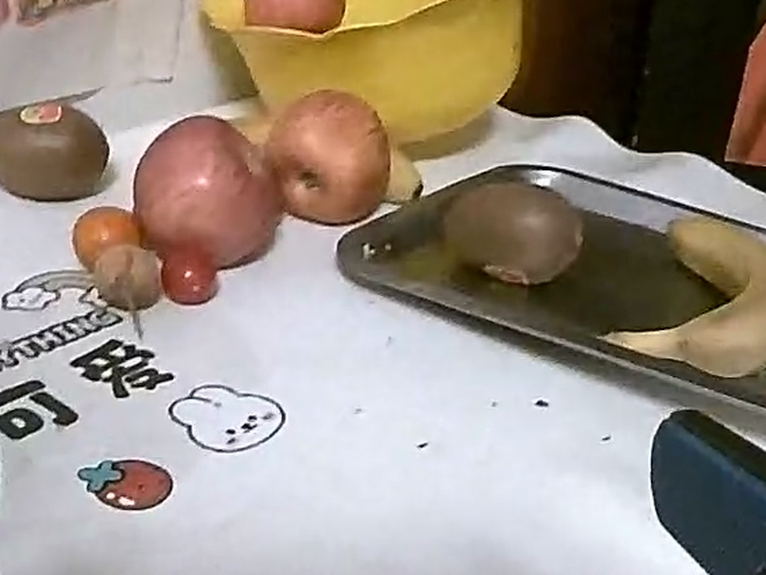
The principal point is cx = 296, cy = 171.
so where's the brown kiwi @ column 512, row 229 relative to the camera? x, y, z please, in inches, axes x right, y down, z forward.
(3.4, 0.9, 18.2)
